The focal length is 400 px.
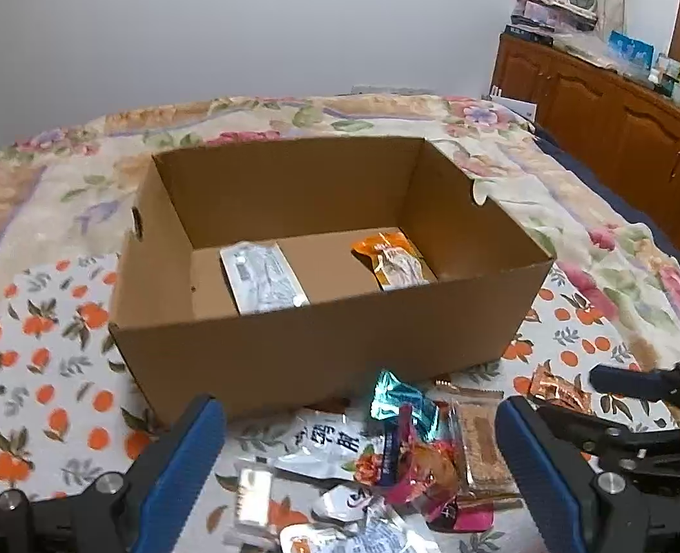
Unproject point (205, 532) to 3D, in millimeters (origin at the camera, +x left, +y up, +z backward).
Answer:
(94, -171, -217)

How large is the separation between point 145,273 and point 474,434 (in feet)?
0.894

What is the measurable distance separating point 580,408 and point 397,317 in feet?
0.717

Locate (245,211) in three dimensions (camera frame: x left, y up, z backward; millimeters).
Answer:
(105, 72, -431)

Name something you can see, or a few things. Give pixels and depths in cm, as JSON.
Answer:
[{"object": "box", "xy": [327, 343], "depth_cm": 24.8}, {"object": "bed", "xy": [42, 331], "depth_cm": 32.8}]

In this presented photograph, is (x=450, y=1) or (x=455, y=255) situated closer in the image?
(x=455, y=255)

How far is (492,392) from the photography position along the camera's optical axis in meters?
0.298

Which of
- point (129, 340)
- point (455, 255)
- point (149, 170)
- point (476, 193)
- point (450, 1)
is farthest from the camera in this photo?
point (450, 1)

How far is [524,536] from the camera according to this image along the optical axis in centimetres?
22.2

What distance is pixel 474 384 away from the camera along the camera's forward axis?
1.088ft

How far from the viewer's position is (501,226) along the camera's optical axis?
327 mm

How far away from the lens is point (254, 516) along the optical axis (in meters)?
0.221

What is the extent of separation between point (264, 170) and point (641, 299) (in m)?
0.564

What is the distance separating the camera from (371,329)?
25.0cm

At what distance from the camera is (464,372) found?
0.341m

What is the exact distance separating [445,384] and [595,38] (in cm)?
184.0

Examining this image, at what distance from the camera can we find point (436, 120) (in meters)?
0.944

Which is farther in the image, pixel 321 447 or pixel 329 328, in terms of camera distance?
pixel 321 447
